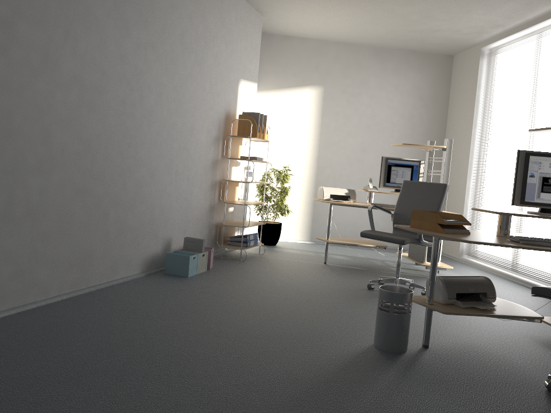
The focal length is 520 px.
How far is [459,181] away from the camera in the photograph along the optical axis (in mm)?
7382

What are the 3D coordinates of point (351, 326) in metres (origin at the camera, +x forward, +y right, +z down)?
(3.62, 0.53, 0.83)

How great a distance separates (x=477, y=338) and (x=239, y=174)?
3643 mm

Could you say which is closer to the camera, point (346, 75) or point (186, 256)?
point (186, 256)

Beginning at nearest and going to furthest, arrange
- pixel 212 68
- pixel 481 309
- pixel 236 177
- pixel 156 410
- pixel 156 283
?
pixel 156 410 → pixel 481 309 → pixel 156 283 → pixel 212 68 → pixel 236 177

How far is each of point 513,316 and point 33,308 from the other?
119 inches

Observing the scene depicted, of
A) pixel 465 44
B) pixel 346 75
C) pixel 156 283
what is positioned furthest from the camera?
pixel 346 75

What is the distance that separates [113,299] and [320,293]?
174 cm

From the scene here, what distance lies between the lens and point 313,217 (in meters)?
7.75

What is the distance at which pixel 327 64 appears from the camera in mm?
7593

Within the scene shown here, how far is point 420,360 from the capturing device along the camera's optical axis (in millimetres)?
3043

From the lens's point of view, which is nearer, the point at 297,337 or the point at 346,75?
the point at 297,337

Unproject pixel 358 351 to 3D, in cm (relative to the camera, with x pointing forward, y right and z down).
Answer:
(310, 50, 87)

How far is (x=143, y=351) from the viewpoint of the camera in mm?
2809

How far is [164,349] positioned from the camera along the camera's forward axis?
2863mm

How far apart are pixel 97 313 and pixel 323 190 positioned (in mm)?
3326

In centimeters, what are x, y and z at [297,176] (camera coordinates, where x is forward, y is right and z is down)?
(767, 32, -45)

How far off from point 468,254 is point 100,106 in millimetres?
5286

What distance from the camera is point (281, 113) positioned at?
7.56 m

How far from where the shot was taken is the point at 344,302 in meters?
4.28

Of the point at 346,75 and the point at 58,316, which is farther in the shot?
the point at 346,75

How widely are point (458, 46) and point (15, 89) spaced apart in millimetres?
6091

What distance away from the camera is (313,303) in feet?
13.6
